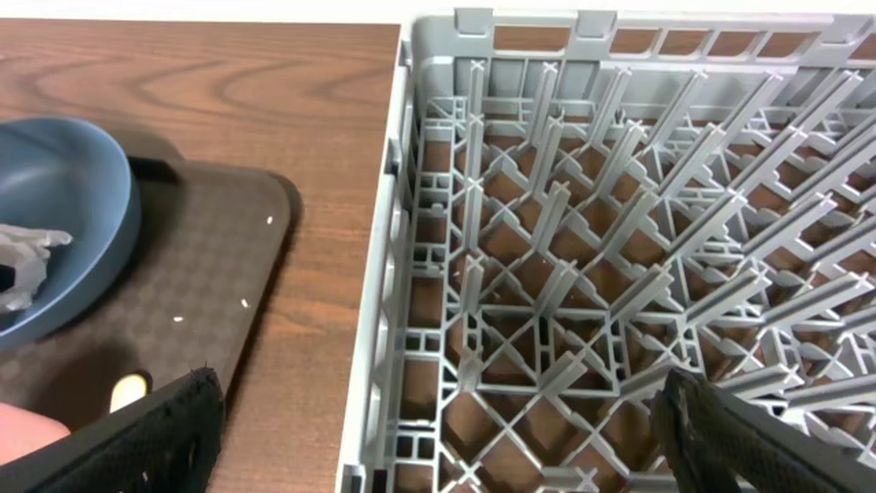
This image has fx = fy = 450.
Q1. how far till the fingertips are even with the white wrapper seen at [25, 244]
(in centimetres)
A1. 21.7

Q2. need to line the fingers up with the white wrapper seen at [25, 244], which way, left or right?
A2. left

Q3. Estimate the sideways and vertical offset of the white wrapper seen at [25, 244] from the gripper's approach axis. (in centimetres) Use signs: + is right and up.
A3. (-29.8, -6.2)

